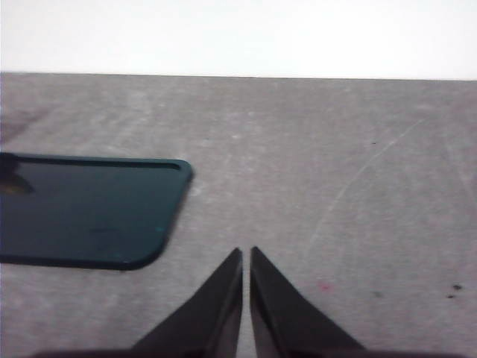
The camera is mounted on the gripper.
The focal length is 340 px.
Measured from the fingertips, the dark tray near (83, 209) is 10.3 inches away.
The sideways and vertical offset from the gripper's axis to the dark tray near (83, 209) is 6.3 inches left and 3.0 inches down.
